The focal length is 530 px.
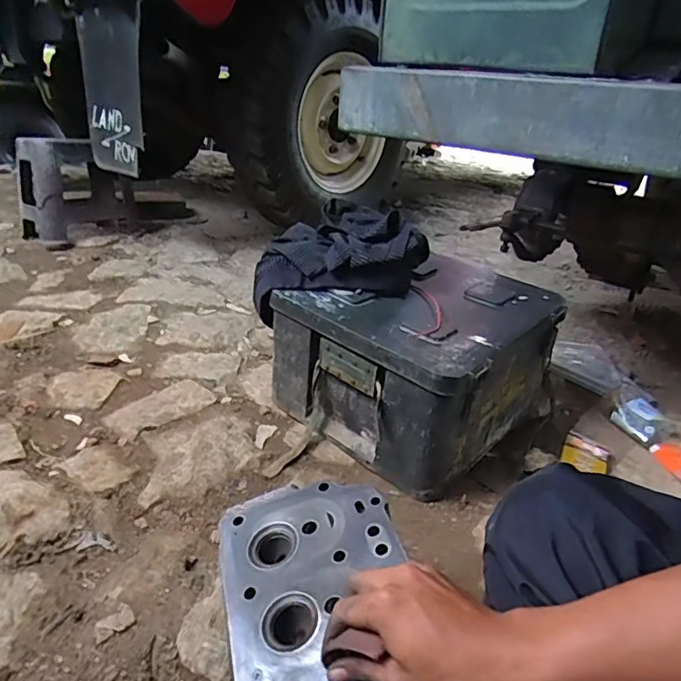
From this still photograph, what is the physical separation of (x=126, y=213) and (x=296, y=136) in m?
0.65

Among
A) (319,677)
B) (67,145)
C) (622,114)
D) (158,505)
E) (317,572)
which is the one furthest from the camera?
(67,145)

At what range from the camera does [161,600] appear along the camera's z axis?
1.951 ft

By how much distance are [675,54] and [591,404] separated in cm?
61.4

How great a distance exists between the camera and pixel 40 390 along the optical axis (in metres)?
0.96

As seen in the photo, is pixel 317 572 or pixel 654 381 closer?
pixel 317 572

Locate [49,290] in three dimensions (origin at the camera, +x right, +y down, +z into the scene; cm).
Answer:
(-75.9, -13.0, 138.0)

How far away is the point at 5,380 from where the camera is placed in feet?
3.24

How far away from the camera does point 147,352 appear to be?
1.13 meters

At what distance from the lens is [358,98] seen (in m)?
0.85

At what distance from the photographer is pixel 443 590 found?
1.279ft

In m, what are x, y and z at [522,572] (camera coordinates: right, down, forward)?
(0.156, 0.199, 0.455)

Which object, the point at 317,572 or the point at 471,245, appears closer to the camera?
the point at 317,572

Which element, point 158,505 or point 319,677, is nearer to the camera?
point 319,677

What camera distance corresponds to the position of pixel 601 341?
1304 millimetres

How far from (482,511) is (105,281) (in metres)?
1.15

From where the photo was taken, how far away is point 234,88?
165.3cm

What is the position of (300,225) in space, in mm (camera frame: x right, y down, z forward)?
(-72, -207, 956)

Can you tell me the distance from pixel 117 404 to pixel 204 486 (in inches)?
11.58

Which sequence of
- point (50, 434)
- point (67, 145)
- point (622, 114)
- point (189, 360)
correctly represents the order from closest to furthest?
point (622, 114), point (50, 434), point (189, 360), point (67, 145)

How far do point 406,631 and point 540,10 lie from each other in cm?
80.4

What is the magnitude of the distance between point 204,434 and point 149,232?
4.154 ft

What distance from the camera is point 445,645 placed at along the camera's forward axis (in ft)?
1.17
